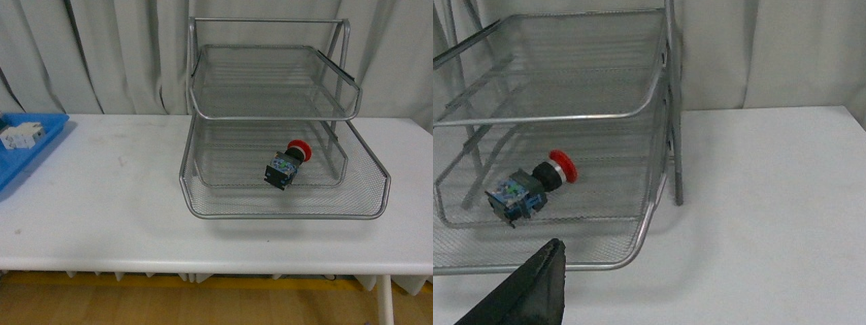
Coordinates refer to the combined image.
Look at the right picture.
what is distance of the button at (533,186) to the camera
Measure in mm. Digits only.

381

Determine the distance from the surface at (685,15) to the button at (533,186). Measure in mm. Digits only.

395

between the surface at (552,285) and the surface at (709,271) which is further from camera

surface at (709,271)

